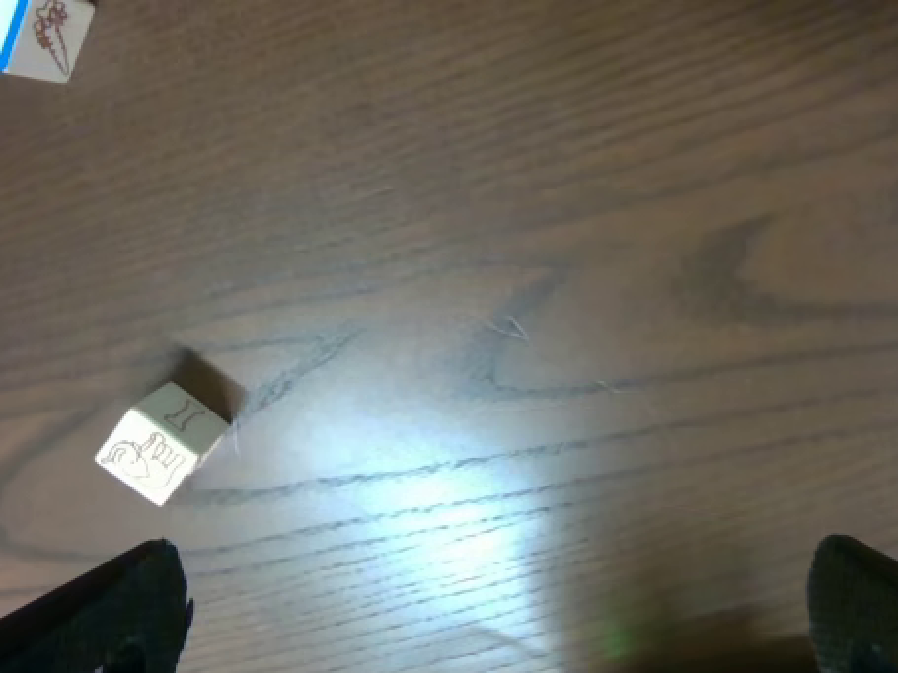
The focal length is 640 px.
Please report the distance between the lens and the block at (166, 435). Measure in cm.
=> 23.5 cm
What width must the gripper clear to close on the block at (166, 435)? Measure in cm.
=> 3.1 cm
